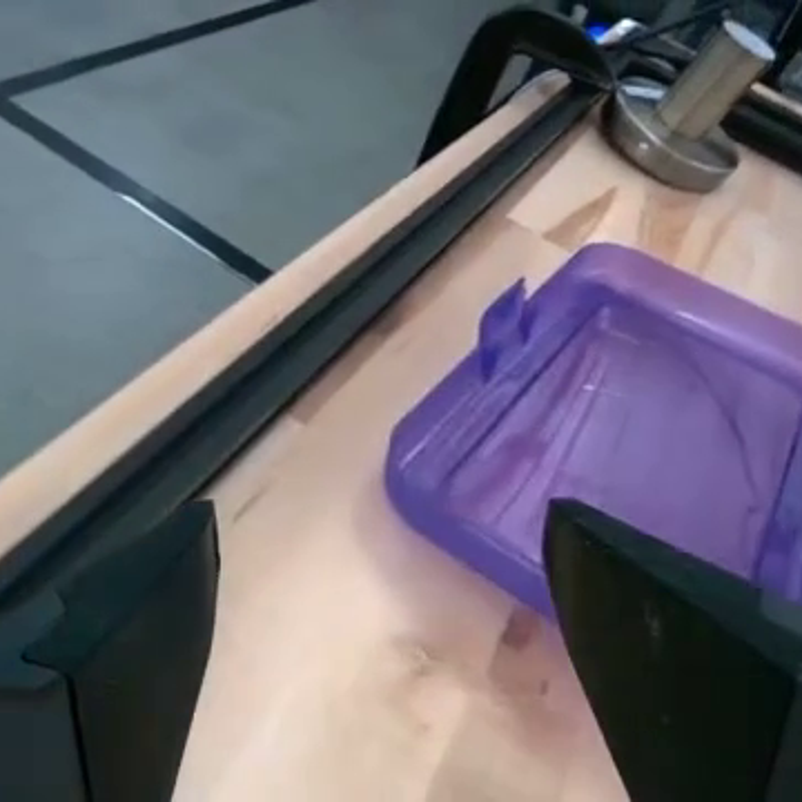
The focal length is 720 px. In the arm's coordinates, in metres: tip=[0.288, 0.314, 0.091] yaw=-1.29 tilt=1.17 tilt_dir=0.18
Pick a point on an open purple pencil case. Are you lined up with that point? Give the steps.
Open purple pencil case: at (653, 446)
Spot straight below the gripper: (278, 762)
Gap right in the image ≈ 0.145 m
Gap up in the image ≈ 0.132 m
Image right, in the arm's axes = (cos(yaw), sin(yaw)) = (cos(-1.29), sin(-1.29)) = (0.277, -0.961)
Image up, in the arm's axes = (-sin(yaw), cos(yaw)) = (0.961, 0.277)
Move = gap right × image right + gap up × image up = 0.145 × (0.277, -0.961) + 0.132 × (0.961, 0.277) = (0.167, -0.103) m
Target = tip + move = (0.288, 0.314) + (0.167, -0.103) = (0.455, 0.211) m
Length of the move = √(0.167² + (-0.103)²) = 0.196 m
Lined up (within 0.02 m)? 0.196 ≥ 0.02, so no
